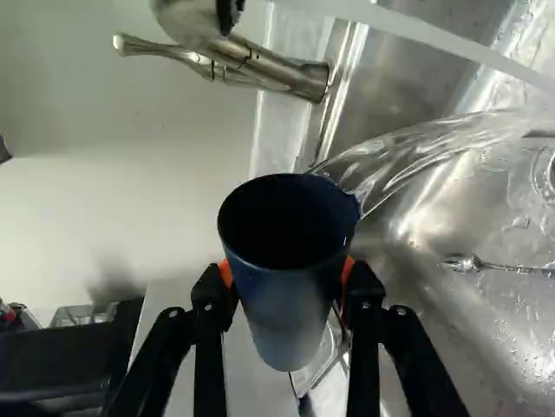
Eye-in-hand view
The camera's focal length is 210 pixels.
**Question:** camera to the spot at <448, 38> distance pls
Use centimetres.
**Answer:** 12 cm

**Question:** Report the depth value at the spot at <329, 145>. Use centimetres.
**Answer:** 33 cm

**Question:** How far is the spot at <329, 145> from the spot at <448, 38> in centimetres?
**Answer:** 21 cm

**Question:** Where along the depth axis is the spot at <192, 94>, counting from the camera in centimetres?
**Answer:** 37 cm

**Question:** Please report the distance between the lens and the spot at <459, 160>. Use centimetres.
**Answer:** 32 cm

